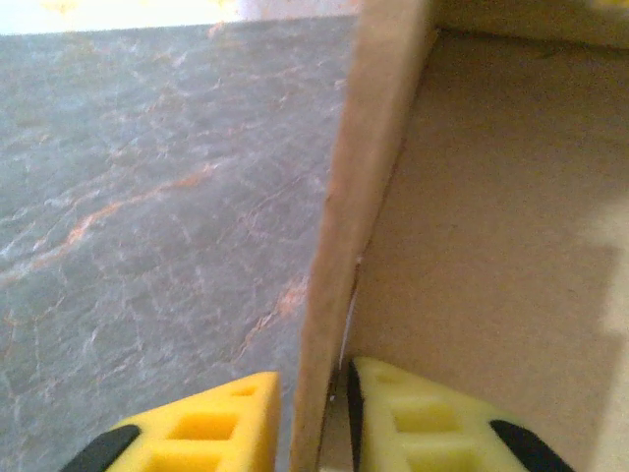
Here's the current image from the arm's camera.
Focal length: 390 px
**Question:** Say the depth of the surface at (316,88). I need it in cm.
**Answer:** about 30.3 centimetres

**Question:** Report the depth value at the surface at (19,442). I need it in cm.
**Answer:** about 12.7 centimetres

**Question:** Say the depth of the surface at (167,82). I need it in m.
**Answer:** about 0.301 metres

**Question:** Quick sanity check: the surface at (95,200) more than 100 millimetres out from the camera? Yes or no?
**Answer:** yes

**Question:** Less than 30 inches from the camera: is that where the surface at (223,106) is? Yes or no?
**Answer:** yes

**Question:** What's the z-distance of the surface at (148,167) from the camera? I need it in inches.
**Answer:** about 9.0 inches

